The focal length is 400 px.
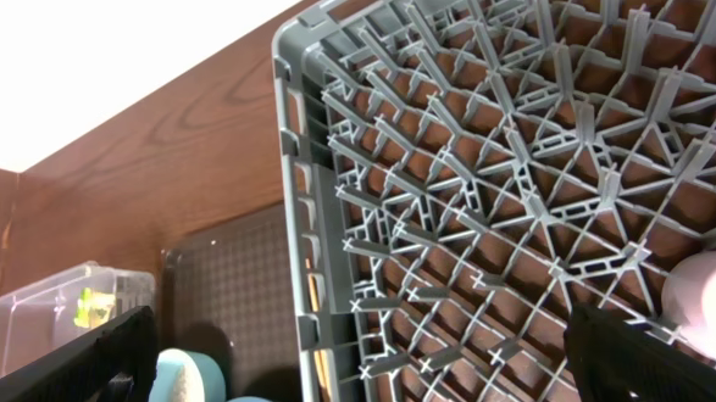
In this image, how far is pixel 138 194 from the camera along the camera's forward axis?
2.298ft

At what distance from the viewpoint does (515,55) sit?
1.268 ft

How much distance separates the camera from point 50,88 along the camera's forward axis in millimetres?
715

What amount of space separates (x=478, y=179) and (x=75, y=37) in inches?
25.25

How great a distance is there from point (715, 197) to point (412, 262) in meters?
0.25

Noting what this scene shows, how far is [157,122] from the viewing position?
28.27 inches

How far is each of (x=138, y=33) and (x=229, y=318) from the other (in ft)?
1.51

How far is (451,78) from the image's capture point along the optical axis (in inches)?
16.63

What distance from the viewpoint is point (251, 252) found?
20.86 inches

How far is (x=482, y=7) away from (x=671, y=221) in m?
0.28

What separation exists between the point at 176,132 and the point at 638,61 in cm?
65.6

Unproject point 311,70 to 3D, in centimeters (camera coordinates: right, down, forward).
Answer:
(-5.7, -16.3, 48.9)

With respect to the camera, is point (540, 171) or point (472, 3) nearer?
point (540, 171)

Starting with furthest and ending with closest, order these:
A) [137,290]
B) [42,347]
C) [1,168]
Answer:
[1,168] > [42,347] > [137,290]

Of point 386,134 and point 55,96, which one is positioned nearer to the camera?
point 386,134

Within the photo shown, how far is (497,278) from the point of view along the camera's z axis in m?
0.36

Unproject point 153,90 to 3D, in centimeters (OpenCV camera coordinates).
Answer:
(-38.9, -21.0, 75.1)

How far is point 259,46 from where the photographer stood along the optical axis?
61.8 cm

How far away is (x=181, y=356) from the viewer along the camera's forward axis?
0.49m

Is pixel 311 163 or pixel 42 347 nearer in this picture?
pixel 311 163

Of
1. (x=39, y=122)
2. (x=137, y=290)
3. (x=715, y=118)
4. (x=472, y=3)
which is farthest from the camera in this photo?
(x=39, y=122)

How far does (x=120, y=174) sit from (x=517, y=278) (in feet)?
2.35

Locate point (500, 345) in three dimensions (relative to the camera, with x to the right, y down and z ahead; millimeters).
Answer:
(117, 118, 324)
